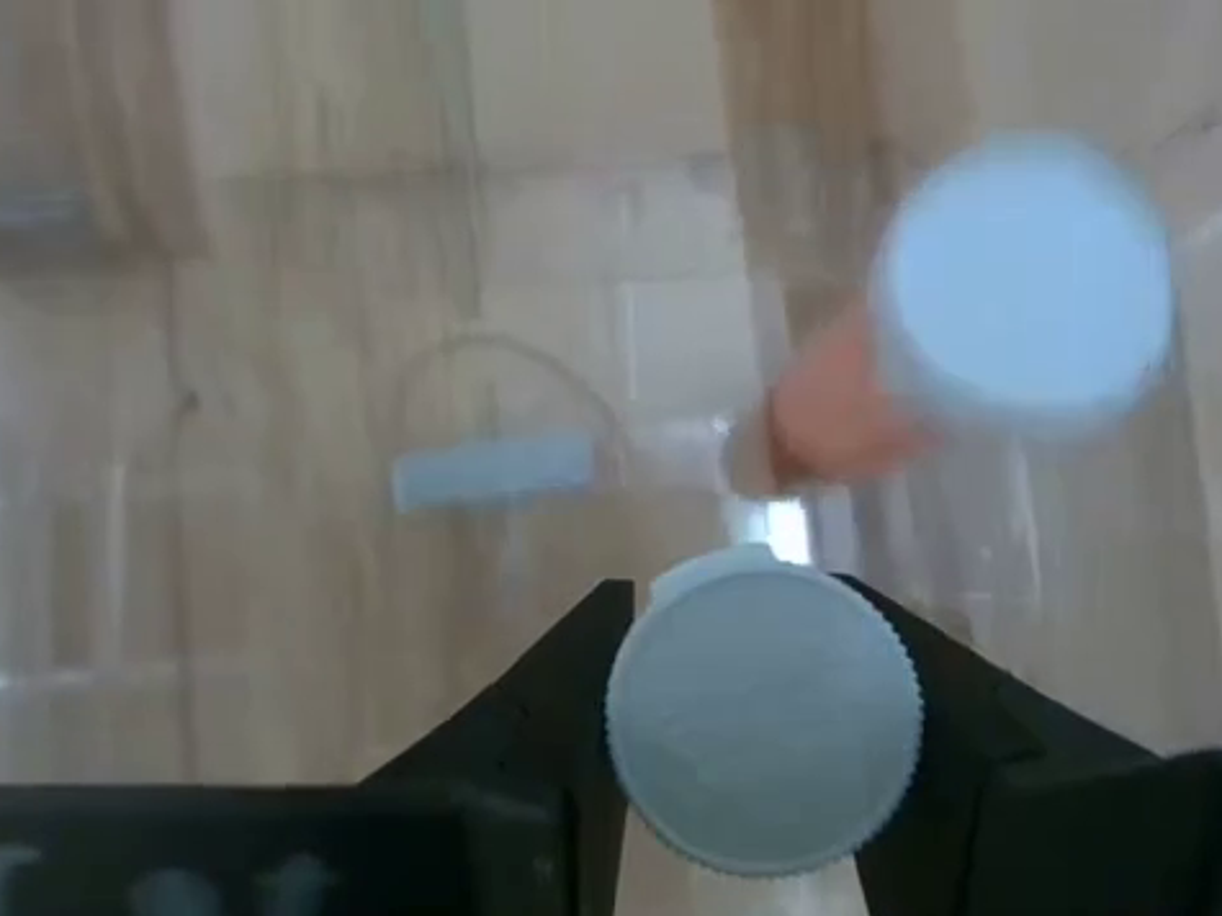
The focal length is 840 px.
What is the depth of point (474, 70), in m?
0.150
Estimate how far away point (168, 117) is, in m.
0.147
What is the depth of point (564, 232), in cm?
14.7
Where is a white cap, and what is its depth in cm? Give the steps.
Position in the image: (765, 706)
Edges: (624, 649), (905, 789)
Apparent size = √((905 - 624)² + (789 - 649)²) = 314 px
Real size ≈ 2.5 cm
Depth = focal length × real size / apparent size = 840 × 2.5 / 314 = 6.7 cm
